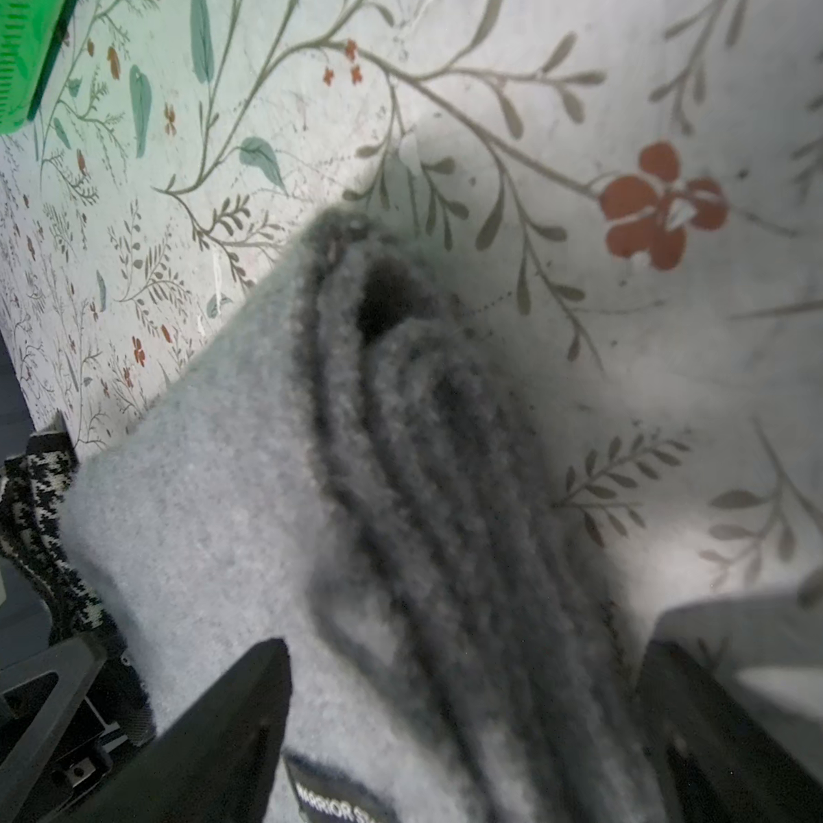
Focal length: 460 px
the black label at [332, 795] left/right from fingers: left: 3.7cm
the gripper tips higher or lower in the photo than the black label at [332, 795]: higher
